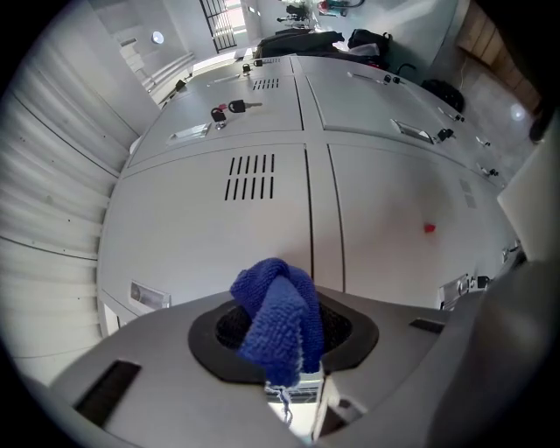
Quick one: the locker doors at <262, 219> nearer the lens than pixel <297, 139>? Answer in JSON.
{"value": true}
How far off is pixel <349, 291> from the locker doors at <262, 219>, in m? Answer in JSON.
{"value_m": 0.115}
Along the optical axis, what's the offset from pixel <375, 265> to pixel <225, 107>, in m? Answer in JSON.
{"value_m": 0.097}
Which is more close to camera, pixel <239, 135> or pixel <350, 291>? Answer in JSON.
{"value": "pixel <350, 291>"}
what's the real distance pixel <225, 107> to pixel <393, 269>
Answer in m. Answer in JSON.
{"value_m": 0.388}
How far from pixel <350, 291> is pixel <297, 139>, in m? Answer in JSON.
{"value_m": 0.199}
